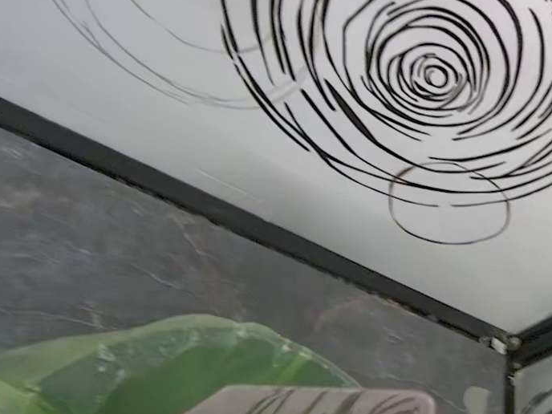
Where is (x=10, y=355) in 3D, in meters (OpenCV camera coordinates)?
(-0.088, 0.049, 0.228)

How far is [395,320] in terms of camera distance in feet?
1.855

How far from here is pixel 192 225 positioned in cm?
54.7

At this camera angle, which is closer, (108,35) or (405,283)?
(108,35)

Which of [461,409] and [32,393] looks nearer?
[32,393]

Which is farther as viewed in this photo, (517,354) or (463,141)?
(517,354)

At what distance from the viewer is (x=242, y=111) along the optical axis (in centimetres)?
49.2

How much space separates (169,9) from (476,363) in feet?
1.454

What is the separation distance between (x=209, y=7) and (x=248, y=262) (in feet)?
0.736

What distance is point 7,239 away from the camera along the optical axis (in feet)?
1.618

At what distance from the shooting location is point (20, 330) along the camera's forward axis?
1.528 feet

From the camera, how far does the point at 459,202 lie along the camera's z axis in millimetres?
492

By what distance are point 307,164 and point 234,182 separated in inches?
3.21

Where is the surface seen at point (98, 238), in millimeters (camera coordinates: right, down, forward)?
(-137, 24, 515)

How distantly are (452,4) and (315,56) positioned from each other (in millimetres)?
116

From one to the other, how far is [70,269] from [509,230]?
0.384 m

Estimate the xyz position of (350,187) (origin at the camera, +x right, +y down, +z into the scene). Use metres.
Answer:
(0.074, -0.018, 0.520)

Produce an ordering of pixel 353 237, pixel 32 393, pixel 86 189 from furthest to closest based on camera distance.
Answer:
pixel 353 237 → pixel 86 189 → pixel 32 393

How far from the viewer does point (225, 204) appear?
58.2cm

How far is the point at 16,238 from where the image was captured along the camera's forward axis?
496 mm

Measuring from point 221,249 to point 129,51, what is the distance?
178 millimetres

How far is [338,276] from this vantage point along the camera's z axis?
582 millimetres

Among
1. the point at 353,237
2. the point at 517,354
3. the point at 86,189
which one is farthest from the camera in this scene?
the point at 517,354
